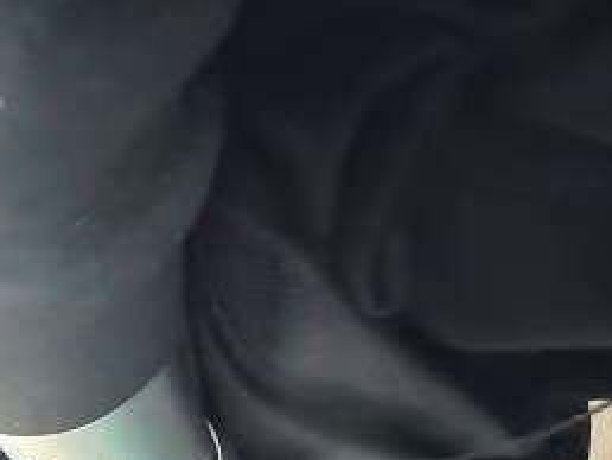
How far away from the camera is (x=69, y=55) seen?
9.0cm

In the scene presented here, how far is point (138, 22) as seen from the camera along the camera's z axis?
0.315 feet

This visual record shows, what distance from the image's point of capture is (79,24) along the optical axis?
0.293 feet

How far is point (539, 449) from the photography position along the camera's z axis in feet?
0.639

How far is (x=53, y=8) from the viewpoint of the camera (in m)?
0.087
